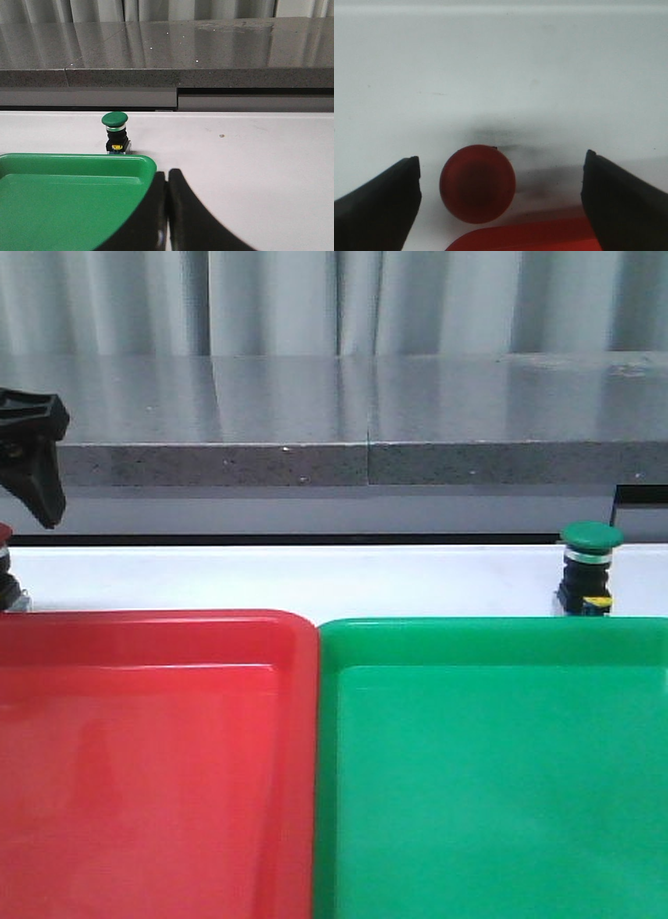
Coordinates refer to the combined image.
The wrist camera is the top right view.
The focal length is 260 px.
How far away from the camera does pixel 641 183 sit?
8.1 cm

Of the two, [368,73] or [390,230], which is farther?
[368,73]

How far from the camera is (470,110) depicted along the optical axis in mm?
214

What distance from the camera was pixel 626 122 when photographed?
224 millimetres

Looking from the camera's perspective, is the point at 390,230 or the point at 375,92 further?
the point at 375,92

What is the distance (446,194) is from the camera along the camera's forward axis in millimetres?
129

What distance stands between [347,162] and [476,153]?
12.5 centimetres

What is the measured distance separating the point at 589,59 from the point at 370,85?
18.9 cm

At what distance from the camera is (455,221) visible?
197 millimetres

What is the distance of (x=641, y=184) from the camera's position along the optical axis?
0.264ft

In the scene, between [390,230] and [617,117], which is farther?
[617,117]

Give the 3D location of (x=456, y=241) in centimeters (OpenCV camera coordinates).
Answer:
(-2.9, 8.3, 16.7)

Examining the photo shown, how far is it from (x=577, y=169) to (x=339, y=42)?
0.734 feet

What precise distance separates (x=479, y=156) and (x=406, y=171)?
0.149 feet

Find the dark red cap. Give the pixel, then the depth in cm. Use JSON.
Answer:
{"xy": [477, 183], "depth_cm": 13.1}

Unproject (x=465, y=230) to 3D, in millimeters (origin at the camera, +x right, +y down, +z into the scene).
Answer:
(-27, 89, 196)

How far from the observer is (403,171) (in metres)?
0.093

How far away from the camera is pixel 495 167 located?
133 mm
